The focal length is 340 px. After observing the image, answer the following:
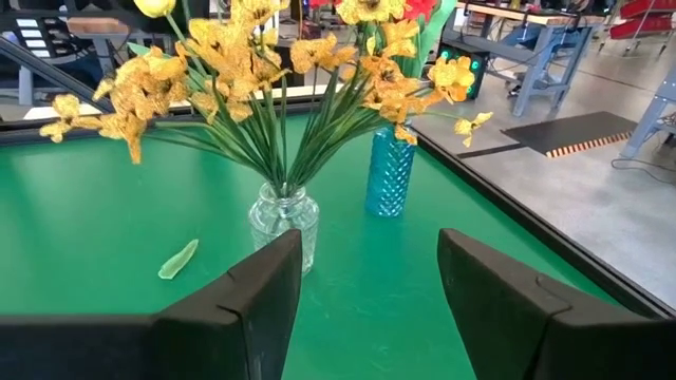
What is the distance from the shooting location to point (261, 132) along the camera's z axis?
0.837ft

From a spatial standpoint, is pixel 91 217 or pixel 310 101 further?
pixel 310 101

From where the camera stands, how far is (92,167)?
55.5cm

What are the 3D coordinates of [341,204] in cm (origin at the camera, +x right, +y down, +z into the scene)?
(0.8, 2.6, 50.8)

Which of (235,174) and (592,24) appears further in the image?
(592,24)

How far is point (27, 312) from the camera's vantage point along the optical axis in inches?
13.41

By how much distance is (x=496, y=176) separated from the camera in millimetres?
2394

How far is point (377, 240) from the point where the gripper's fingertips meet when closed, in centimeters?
34.6

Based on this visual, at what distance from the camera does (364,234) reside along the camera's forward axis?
1.494 feet

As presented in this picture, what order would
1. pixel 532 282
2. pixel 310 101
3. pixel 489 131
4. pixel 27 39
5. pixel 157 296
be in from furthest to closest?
pixel 489 131 → pixel 27 39 → pixel 310 101 → pixel 157 296 → pixel 532 282

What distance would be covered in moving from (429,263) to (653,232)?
2.36m

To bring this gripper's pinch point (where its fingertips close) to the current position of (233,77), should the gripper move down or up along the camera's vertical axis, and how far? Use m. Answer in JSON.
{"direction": "up", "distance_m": 0.082}

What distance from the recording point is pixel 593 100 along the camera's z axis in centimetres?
376.9

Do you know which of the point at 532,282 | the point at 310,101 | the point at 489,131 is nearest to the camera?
the point at 532,282

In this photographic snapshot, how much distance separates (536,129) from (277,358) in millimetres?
3600

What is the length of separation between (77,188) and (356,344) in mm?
468

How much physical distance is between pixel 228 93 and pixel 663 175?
3.45m

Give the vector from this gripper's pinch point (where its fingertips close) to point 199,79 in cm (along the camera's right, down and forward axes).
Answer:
(-9.4, -8.4, 9.9)

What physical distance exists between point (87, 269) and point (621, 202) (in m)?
2.84

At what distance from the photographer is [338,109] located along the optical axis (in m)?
0.26

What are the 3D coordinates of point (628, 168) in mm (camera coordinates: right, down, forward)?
(2255, -138, 2615)

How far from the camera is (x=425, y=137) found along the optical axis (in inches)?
26.78

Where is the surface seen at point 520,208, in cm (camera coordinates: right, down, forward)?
(26.7, 3.2, 49.5)

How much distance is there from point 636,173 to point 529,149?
2.458ft

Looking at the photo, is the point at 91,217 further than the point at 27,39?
No

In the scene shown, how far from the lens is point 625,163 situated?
2693 millimetres

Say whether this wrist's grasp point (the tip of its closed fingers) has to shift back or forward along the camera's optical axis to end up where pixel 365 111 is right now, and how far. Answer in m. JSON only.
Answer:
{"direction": "forward", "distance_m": 0.143}
